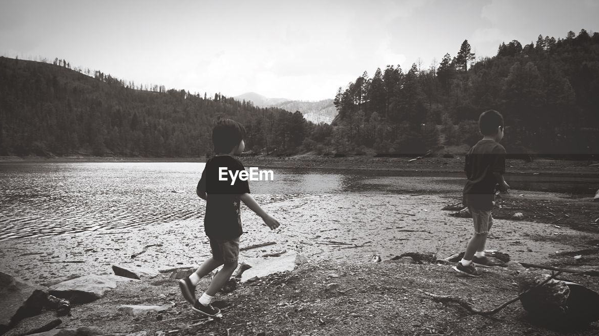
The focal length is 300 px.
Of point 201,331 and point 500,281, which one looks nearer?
point 201,331

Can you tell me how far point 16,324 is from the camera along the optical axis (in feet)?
12.9

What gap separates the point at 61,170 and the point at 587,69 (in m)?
131

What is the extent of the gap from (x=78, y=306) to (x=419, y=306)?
5108 millimetres

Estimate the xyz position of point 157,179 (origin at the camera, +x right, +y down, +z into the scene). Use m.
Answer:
(-20.13, 1.64, 42.55)

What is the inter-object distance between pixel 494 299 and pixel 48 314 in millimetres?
6223

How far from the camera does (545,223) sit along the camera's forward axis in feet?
37.5

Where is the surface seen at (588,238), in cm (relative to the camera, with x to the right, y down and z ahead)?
(882, 215, 892)

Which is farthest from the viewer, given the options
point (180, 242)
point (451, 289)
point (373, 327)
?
point (180, 242)

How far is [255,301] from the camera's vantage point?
416cm

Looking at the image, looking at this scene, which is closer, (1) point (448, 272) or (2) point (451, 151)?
(1) point (448, 272)

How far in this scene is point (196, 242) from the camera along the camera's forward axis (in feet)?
33.1

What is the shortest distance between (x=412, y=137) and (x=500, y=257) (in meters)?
73.0

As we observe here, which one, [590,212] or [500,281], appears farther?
[590,212]

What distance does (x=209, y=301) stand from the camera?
12.3 ft

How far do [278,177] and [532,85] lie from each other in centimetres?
6870

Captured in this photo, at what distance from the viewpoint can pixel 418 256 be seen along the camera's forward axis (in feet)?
21.2

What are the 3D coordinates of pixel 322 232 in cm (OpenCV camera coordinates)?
(89, 244, 1123)

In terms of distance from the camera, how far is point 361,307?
3.70m

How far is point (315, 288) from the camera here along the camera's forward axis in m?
4.43

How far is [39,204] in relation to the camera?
62.9 feet

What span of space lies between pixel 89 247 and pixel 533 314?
1136 cm

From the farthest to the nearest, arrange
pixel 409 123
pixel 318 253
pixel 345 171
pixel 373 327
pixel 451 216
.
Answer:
1. pixel 409 123
2. pixel 345 171
3. pixel 451 216
4. pixel 318 253
5. pixel 373 327
